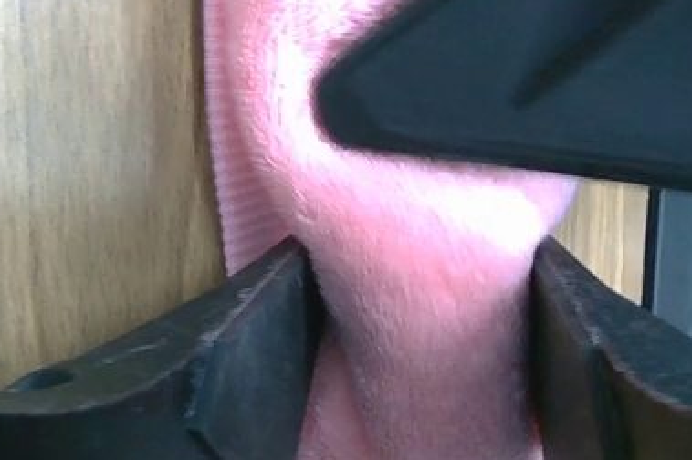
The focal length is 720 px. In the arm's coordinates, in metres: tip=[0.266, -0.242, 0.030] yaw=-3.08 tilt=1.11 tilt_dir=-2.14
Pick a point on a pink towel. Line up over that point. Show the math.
Pink towel: pixel (424, 240)
Going straight down, the gripper lands at: (338, 232)
Offset right in the image ~ -0.021 m (measured parallel to the ground, though from here the point appears right of the landing spot)
Offset up in the image ~ 0.006 m
Image right, in the arm's axes = (cos(yaw), sin(yaw)) = (cos(-3.08), sin(-3.08)) = (-0.998, -0.062)
Image up, in the arm's axes = (-sin(yaw), cos(yaw)) = (0.062, -0.998)
Move = offset right * image right + offset up * image up = -0.021 * (-0.998, -0.062) + 0.006 * (0.062, -0.998) = (0.021, -0.005) m
Goal = tip + move = (0.266, -0.242) + (0.021, -0.005) = (0.287, -0.247) m
Length of the move = sqrt(0.021**2 + (-0.005)**2) = 0.022 m
Lined up before the move (within 0.02 m)? 0.022 >= 0.02, so no
